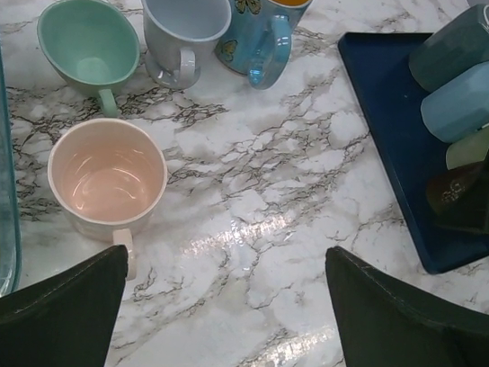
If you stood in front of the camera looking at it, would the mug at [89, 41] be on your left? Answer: no
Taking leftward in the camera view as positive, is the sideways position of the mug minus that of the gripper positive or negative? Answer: positive
